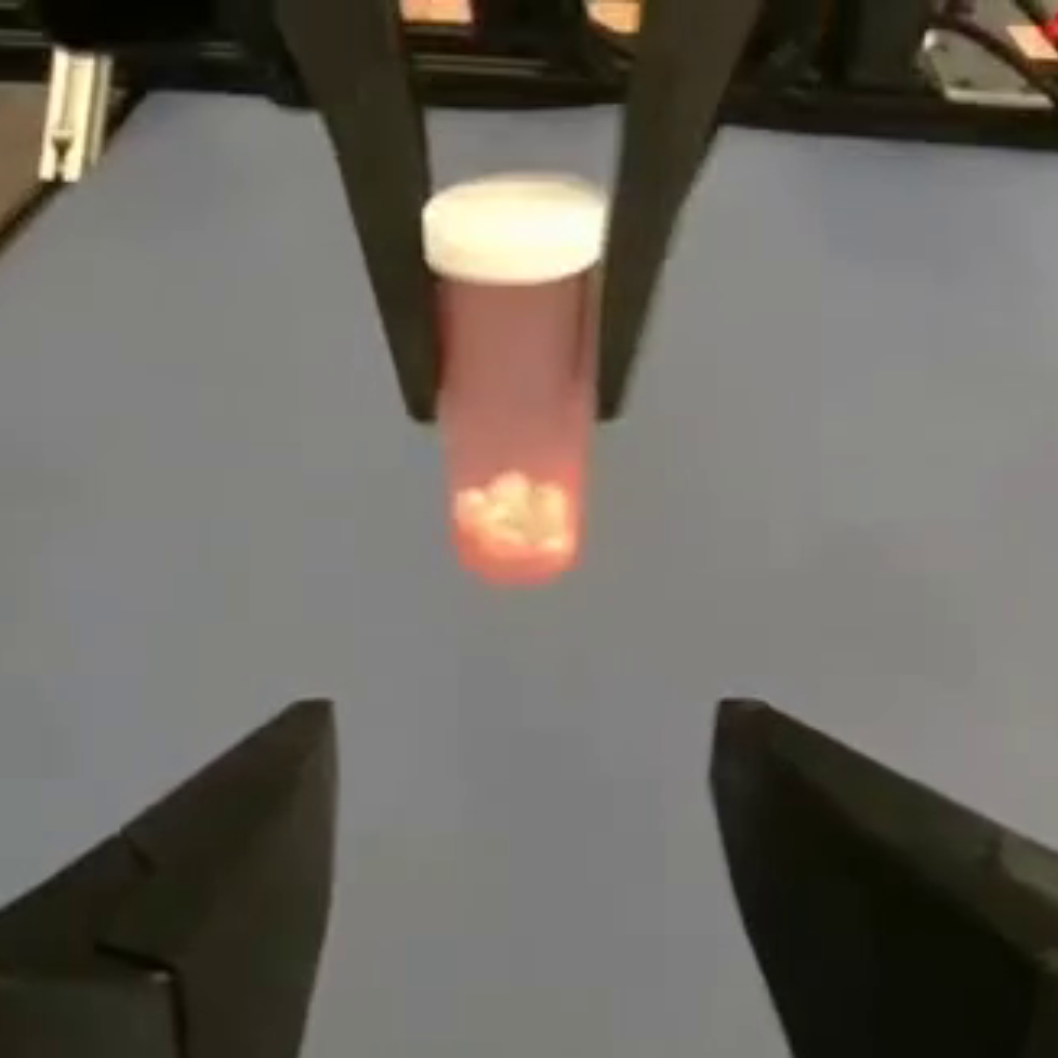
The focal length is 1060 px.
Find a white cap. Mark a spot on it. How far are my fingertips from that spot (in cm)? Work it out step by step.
Where the fingertips would meet: pixel (555, 758), depth ≈ 10.9 cm
White cap: pixel (511, 225), depth ≈ 14.6 cm
Ahead = object depth − fingertip depth = 14.6 − 10.9 = 3.7 cm
Right of the fingertips ≈ -0.2 cm
Down from the fingertips ≈ -6.7 cm
Straight-line distance = √(ahead² + right² + down²) = √(3.7² + (-0.2)² + (-6.7)²) = 7.7 cm
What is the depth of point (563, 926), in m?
0.224
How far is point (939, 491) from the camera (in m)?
0.323
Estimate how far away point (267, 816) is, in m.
0.077
